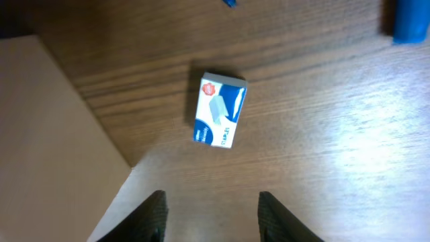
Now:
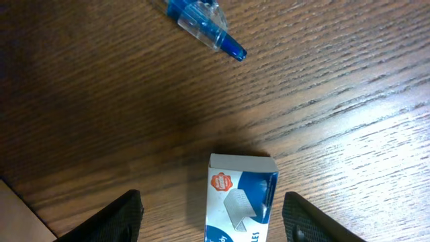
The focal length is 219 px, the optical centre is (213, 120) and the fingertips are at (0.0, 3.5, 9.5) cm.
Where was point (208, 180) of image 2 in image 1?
[200, 87]
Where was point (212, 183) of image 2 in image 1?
[203, 89]
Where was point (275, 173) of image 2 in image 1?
[244, 89]
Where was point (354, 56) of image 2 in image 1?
[311, 13]
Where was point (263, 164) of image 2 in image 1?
[237, 82]
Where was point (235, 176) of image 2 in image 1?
[218, 86]
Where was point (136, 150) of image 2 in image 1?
[156, 63]
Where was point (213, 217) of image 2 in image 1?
[201, 113]
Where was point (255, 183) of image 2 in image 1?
[230, 93]
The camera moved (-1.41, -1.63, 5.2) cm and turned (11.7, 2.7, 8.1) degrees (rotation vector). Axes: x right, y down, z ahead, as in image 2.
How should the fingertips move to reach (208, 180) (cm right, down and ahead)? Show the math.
Same point in image 1: (200, 87)
Lens distortion: small
With the camera's turn undone = (200, 87) rotated by (-11.7, -2.7, -8.1) degrees = (188, 135)
Shift in y = 135 - 180 = -45 px
Pixels from centre = 135 - 120 = 15 px
Depth = (focal length * move down - pixels from centre * move ahead) / shift = (219 * (-1.63) - 15 * 5.2) / (-45) = (-356.97 - 78) / (-45) = -434.97 / (-45) = 9.7 cm
Right of the camera = (x - centre x) * depth / focal length = (208 - 213) * 9.7 / 219 = -0.2 cm
Down from the camera = (y - centre y) * depth / focal length = (180 - 120) * 9.7 / 219 = 2.7 cm
Offset = (right, down, depth) - fingertips = (-0.2, 2.7, 9.7) - (0.0, 3.5, 9.5) = (-0.2, -0.8, 0.2) cm
If I closed now, would that point be between the fingertips? maybe
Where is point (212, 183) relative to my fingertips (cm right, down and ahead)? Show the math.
Same point in image 1: (203, 89)
Lens distortion: small
With the camera's turn undone = (203, 89) rotated by (-11.7, -2.7, -8.1) degrees = (192, 136)
Shift in y = 136 - 183 = -47 px
Pixels from centre = 136 - 120 = 16 px
Depth = (focal length * move down - pixels from centre * move ahead) / shift = (219 * (-1.63) - 16 * 5.2) / (-47) = (-356.97 - 83.2) / (-47) = -440.17 / (-47) = 9.4 cm
Right of the camera = (x - centre x) * depth / focal length = (212 - 213) * 9.4 / 219 = 0.0 cm
Down from the camera = (y - centre y) * depth / focal length = (183 - 120) * 9.4 / 219 = 2.7 cm
Offset = (right, down, depth) - fingertips = (0.0, 2.7, 9.4) - (0.0, 3.5, 9.5) = (0.0, -0.8, -0.1) cm
If I closed now, would that point be between the fingertips? yes
